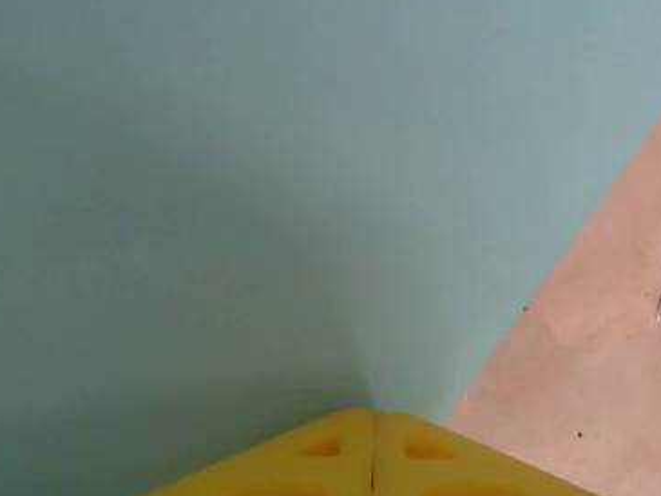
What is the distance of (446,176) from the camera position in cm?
9.2

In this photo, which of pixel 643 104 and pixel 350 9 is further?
pixel 643 104

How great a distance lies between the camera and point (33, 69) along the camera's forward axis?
0.070 m

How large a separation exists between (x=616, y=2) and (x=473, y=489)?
6.8 centimetres

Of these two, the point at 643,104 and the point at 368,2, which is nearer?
the point at 368,2

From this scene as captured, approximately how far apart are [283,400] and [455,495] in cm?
2.6

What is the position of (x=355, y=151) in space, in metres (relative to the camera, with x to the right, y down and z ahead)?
(0.003, -0.012, 0.086)

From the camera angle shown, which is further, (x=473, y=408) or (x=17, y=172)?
(x=473, y=408)

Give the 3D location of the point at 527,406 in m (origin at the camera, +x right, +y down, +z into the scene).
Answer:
(0.030, 0.024, 0.107)

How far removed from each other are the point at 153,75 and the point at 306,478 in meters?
0.045

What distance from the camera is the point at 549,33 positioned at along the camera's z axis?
0.093 meters

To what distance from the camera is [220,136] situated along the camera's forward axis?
79 millimetres

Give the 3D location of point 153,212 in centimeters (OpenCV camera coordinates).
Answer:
(-1.9, -0.4, 7.8)

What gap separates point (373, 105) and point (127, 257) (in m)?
0.034

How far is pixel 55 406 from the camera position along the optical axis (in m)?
0.080

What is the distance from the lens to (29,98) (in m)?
0.071

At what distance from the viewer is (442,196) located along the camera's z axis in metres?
0.093

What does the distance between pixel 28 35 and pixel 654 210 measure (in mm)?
90

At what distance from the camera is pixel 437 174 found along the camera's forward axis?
0.300 feet

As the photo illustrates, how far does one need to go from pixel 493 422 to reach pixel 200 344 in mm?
46

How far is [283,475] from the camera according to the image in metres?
0.076
